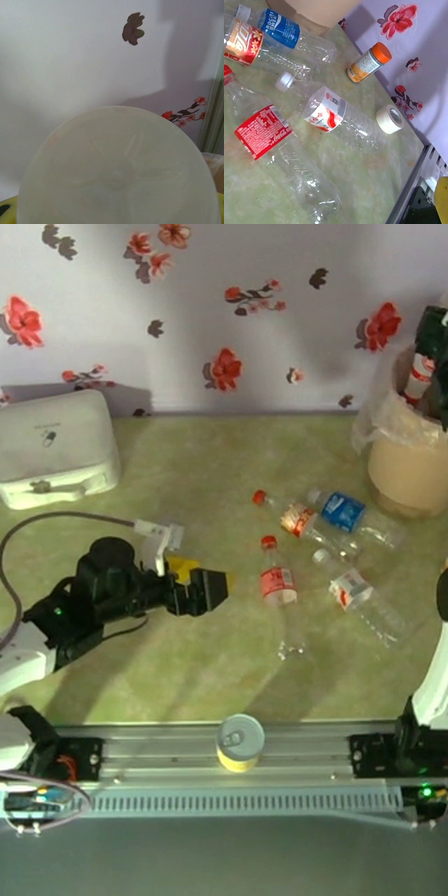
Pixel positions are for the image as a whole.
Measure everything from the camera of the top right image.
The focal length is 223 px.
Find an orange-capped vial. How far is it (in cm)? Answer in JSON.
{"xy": [368, 63], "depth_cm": 52.8}
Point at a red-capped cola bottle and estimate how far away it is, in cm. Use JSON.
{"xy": [273, 143], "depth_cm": 26.7}
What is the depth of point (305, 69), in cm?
39.4
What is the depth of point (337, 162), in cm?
39.8
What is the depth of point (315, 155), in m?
0.374
